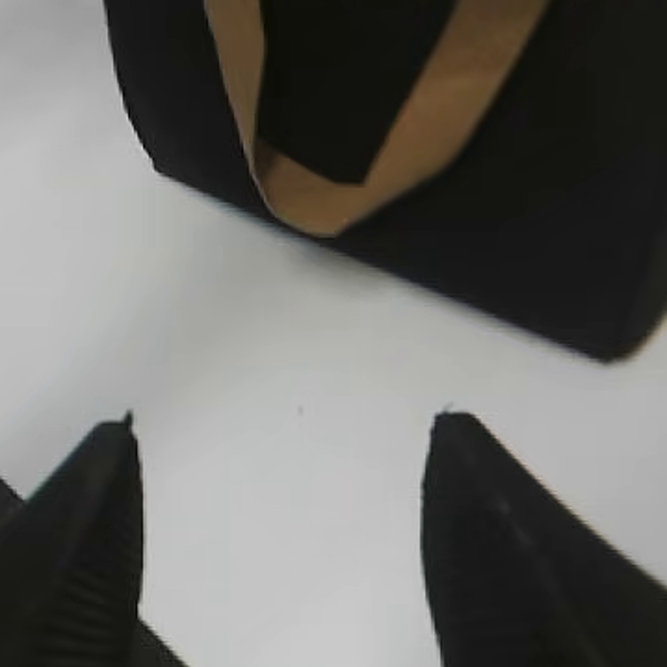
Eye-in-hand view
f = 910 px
Q1. If the frame stays fixed, which way must the picture move to put the rectangular black fabric bag at 569,223 in the centre, left or right? Format: JSON
A1. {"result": "left"}

Q2. If someone accidentally deleted half the image and the part of the rectangular black fabric bag at 569,223 survived, which half went, left or right? Format: JSON
A2. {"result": "left"}

